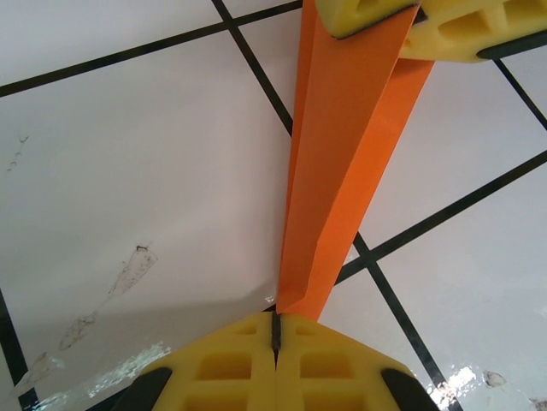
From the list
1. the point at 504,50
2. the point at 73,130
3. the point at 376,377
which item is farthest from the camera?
the point at 73,130

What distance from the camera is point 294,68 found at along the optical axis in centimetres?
12.6

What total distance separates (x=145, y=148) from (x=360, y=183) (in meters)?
0.071

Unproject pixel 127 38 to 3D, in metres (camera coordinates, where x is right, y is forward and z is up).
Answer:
(-0.051, 0.119, 0.060)

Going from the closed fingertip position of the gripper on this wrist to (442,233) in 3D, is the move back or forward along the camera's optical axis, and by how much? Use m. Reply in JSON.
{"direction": "forward", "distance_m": 0.022}

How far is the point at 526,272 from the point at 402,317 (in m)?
0.050

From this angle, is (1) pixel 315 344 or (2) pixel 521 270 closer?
(1) pixel 315 344

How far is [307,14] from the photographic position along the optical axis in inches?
5.16

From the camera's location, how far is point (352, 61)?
82 millimetres

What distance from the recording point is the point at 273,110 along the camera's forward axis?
12.0cm

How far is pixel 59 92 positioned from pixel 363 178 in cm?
10.4

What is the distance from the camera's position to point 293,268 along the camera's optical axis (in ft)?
0.322

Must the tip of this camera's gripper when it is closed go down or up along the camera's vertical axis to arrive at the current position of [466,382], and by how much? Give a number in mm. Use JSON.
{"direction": "down", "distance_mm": 19}

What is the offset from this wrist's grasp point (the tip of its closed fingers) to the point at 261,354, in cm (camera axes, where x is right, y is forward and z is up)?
(-0.3, -2.5, 0.4)

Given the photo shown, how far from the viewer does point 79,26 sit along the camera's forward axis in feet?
0.386

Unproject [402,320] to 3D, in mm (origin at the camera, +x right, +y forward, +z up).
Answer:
(41, 105, -35)

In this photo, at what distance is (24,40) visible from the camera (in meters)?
0.113

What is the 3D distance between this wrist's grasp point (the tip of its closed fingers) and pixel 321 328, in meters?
0.017

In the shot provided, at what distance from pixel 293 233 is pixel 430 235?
5.1 centimetres

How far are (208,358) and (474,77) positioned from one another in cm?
14.7

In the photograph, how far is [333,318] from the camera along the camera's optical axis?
101 mm

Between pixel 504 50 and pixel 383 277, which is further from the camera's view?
pixel 383 277

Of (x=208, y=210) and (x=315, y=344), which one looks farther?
(x=208, y=210)

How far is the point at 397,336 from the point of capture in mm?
103

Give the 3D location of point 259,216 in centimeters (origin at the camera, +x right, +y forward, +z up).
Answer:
(-0.4, 10.7, -0.3)

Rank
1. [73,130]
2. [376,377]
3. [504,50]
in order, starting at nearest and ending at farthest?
[376,377] < [504,50] < [73,130]

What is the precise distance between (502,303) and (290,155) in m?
0.086
